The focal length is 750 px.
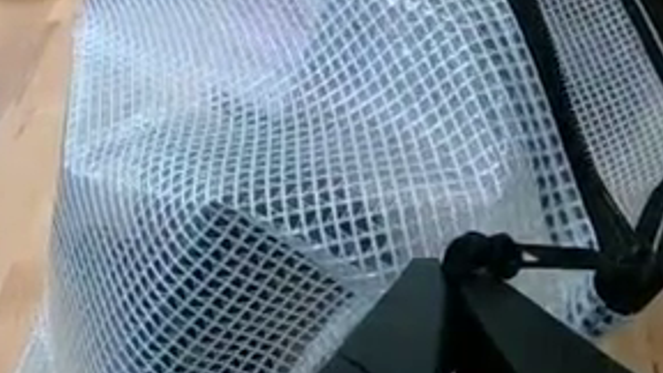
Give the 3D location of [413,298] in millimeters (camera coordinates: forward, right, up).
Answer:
(90, 10, -13)

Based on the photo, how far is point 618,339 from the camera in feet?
0.81

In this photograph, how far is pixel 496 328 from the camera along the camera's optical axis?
8.1 cm

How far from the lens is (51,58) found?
1.455ft

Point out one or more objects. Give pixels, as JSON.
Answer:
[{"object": "mesh pouch", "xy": [332, 88]}]

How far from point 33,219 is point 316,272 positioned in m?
0.26

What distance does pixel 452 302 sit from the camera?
9.1 centimetres

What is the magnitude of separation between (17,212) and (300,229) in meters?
0.26

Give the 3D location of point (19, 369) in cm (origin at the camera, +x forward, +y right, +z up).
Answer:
(26.8, -10.8, -6.4)

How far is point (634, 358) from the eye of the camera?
0.789ft

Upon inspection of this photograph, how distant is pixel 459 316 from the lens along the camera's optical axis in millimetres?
90

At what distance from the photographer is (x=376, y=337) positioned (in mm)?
79

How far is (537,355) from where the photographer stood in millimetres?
74
